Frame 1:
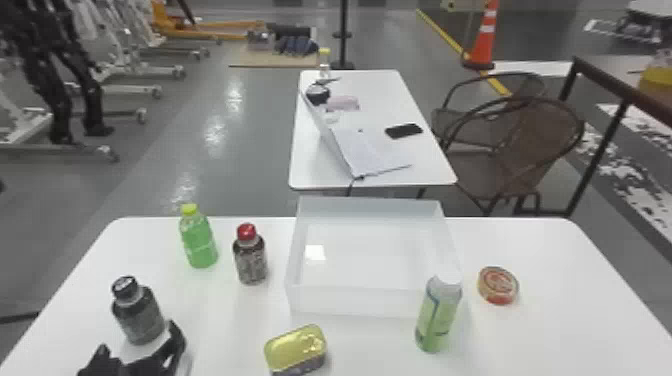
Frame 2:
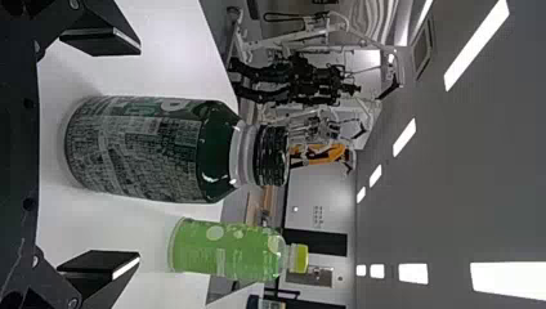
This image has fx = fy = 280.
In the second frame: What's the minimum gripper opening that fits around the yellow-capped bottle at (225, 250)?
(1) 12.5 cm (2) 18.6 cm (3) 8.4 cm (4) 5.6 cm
(4) 5.6 cm
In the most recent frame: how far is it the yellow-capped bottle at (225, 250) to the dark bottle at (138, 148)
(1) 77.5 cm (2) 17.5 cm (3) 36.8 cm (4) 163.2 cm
(2) 17.5 cm
